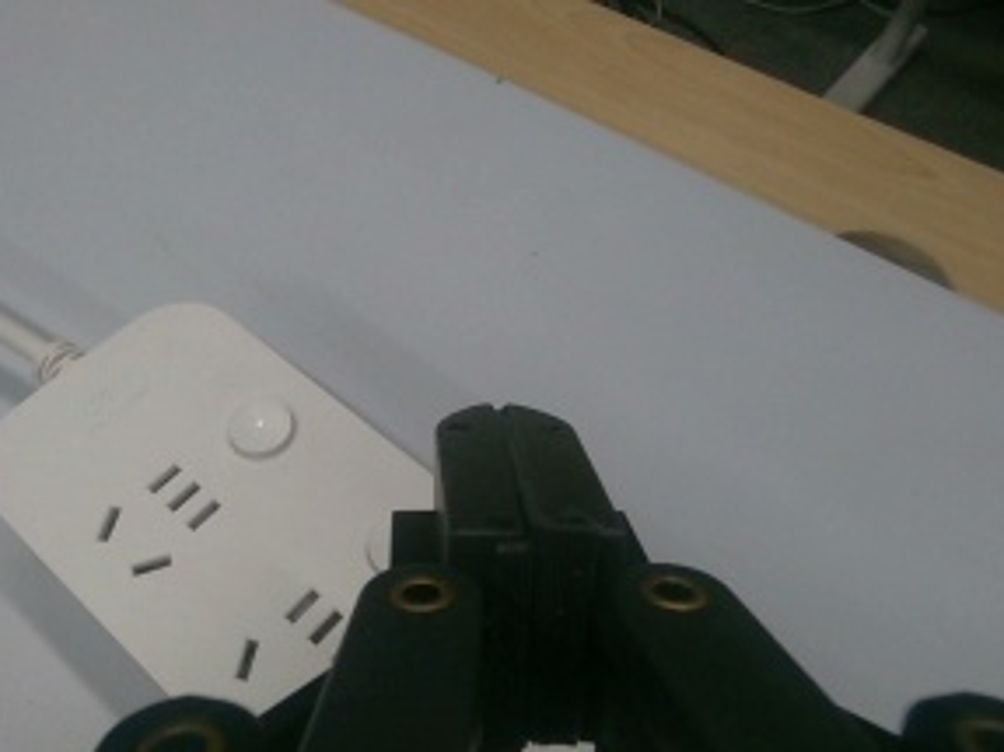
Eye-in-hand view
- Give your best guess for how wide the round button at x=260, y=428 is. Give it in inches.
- 0.5 in.
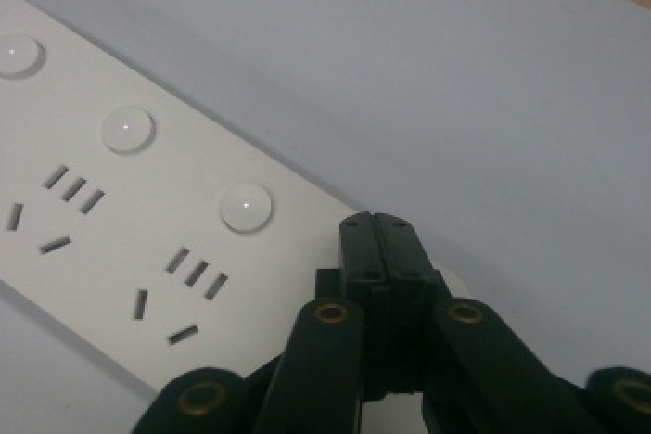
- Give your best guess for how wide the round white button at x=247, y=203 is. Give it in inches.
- 0.5 in.
